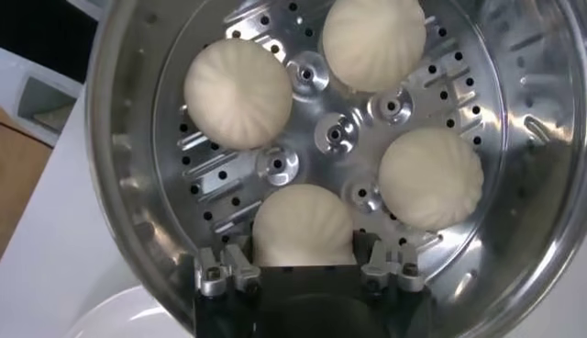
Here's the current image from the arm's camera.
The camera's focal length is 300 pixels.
### Range to the point at (563, 214)? Give it in cm.
around 18.4 cm

### I'd like the distance from the camera to the point at (123, 280). Give it in cm.
around 38.0 cm

### Compute the norm of the vector from the point at (120, 275) to the point at (221, 68). Give it in cm.
around 32.4 cm

### Please estimate how far the held baozi @ (303, 225) lies from the point at (563, 214). Give it in cm.
around 16.7 cm

### The point at (544, 248) — depth? Give it in cm.
around 18.4 cm

### Tell me the distance from the camera to the held baozi @ (303, 225). Give it in cm.
around 23.2 cm

### Relative to the camera, is the point at (120, 275) farther off than the point at (167, 259)? (yes/no)
yes

